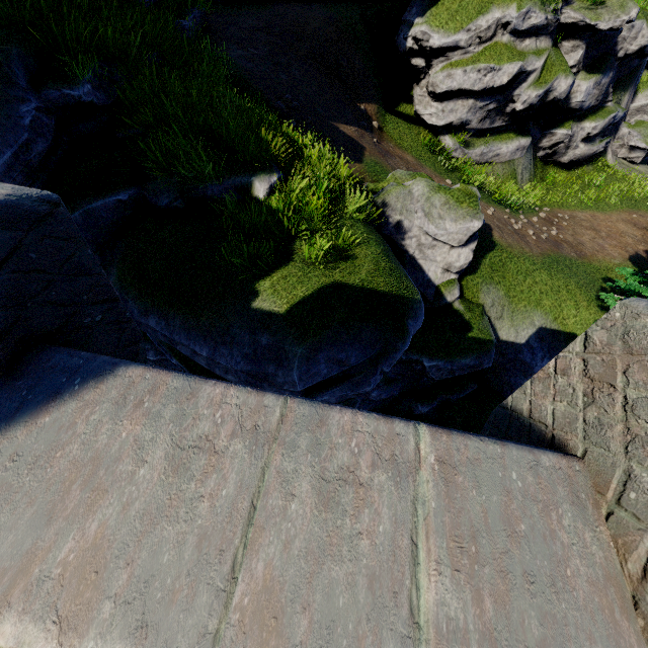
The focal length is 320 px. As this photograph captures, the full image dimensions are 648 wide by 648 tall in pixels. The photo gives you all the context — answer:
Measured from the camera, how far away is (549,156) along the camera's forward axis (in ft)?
61.0

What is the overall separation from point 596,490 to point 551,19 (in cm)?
1869

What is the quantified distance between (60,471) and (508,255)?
1385 cm

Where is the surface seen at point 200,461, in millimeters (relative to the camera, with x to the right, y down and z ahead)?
(-490, 546, 1290)

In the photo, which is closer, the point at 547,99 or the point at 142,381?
the point at 142,381

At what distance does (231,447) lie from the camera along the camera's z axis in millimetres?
1334

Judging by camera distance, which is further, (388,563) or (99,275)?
(99,275)

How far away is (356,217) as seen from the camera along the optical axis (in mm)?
7465

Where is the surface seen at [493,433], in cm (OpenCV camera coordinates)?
(115, 75, 221)

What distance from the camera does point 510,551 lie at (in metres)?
1.17

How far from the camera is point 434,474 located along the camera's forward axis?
1.32 metres

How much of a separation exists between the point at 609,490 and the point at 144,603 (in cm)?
172

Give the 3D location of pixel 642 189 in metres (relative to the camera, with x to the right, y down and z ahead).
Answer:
(18.64, -7.85, 18.97)

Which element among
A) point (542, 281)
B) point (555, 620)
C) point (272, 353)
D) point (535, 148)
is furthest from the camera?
point (535, 148)

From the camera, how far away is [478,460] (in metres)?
1.38

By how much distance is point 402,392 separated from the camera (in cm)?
1045

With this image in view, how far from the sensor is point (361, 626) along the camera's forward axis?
3.34 ft

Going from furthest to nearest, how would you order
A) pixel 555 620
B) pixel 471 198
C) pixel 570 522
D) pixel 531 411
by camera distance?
pixel 471 198
pixel 531 411
pixel 570 522
pixel 555 620

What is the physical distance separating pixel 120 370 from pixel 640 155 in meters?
31.2

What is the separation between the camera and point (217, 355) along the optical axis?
5852 mm

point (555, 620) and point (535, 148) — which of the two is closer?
point (555, 620)

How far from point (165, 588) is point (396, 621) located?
74cm

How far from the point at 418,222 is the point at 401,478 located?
29.2 ft
